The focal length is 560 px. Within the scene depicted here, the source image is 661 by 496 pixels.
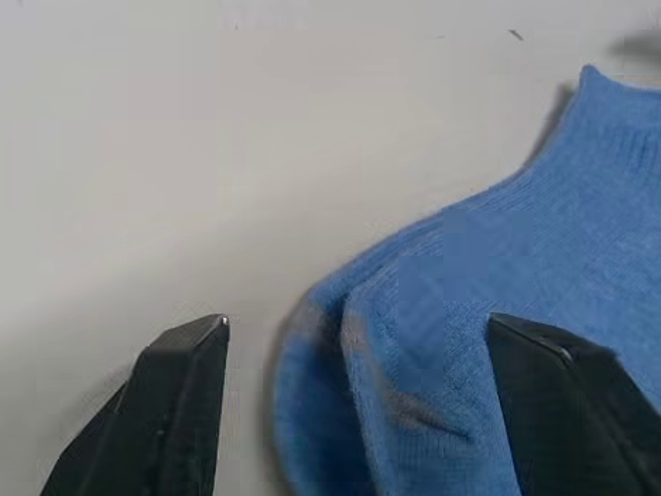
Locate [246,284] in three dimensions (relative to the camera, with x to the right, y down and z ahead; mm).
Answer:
(-19, 8, 123)

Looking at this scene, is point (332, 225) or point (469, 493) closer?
point (469, 493)

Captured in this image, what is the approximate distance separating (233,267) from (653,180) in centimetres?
14.4

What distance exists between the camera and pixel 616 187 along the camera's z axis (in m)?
0.18

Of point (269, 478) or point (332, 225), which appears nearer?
point (269, 478)

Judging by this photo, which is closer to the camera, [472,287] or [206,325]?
[206,325]

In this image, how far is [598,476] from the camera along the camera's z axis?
0.06 m

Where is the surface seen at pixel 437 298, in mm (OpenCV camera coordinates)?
(24, 12, 126)

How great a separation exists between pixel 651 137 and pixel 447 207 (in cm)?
8.2

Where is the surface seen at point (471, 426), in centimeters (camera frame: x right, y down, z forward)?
(2.7, 3.5, 10.8)

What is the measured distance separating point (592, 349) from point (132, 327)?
0.08 m

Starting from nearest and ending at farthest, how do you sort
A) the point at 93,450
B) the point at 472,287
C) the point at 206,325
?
the point at 93,450 → the point at 206,325 → the point at 472,287

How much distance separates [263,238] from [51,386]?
56 mm

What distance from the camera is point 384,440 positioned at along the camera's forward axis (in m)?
0.10

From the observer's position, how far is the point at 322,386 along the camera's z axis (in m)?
0.11

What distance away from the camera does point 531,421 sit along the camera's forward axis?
0.08m

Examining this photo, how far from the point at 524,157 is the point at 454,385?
0.12 metres

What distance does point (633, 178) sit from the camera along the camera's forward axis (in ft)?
0.60

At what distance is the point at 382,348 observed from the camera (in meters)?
0.11

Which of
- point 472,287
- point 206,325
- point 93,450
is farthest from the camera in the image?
point 472,287

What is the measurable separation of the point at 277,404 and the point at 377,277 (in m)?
0.04

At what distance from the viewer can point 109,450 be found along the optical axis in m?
0.06

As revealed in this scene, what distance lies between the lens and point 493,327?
96 millimetres
